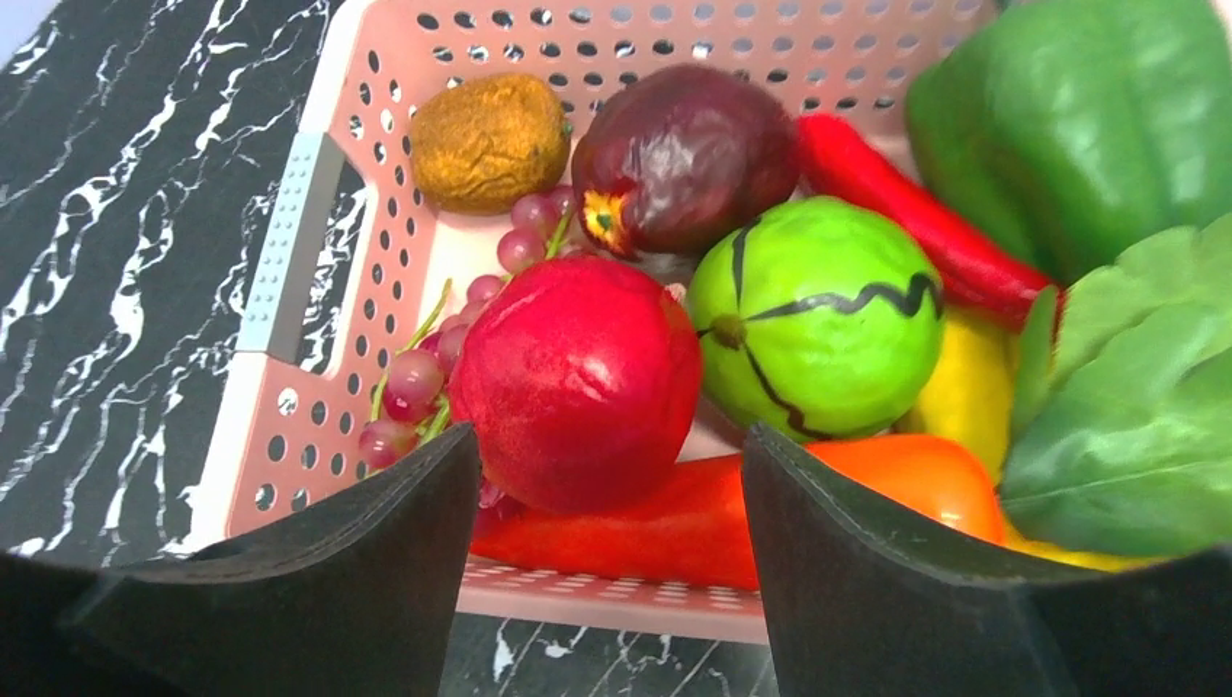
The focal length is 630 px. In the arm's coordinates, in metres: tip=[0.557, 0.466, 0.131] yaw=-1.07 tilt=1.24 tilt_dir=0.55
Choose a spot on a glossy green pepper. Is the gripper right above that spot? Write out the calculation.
Glossy green pepper: pixel (1071, 109)
Spot straight below the gripper: (613, 441)
Offset right in the picture: about 0.123 m
Offset up in the picture: about 0.082 m
Picture right, in the arm's axes = (cos(yaw), sin(yaw)) = (cos(-1.07), sin(-1.07)) = (0.480, -0.877)
Picture up, in the arm's axes = (-sin(yaw), cos(yaw)) = (0.877, 0.480)
Move = offset right * picture right + offset up * picture up = 0.123 * (0.480, -0.877) + 0.082 * (0.877, 0.480) = (0.131, -0.069) m
Goal = tip + move = (0.557, 0.466) + (0.131, -0.069) = (0.688, 0.397) m
Length of the move = sqrt(0.131^2 + (-0.069)^2) = 0.148 m
Lined up (within 0.02 m)? 0.148 >= 0.02, so no
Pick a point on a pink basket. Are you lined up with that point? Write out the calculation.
Pink basket: pixel (836, 54)
Spot straight below the gripper: (613, 441)
Offset right in the picture: about 0.075 m
Offset up in the picture: about 0.140 m
Picture right, in the arm's axes = (cos(yaw), sin(yaw)) = (cos(-1.07), sin(-1.07)) = (0.480, -0.877)
Picture up, in the arm's axes = (-sin(yaw), cos(yaw)) = (0.877, 0.480)
Move = offset right * picture right + offset up * picture up = 0.075 * (0.480, -0.877) + 0.140 * (0.877, 0.480) = (0.159, 0.001) m
Goal = tip + move = (0.557, 0.466) + (0.159, 0.001) = (0.716, 0.467) m
Length of the move = sqrt(0.159^2 + 0.001^2) = 0.159 m
Lined up (within 0.02 m)? 0.159 >= 0.02, so no
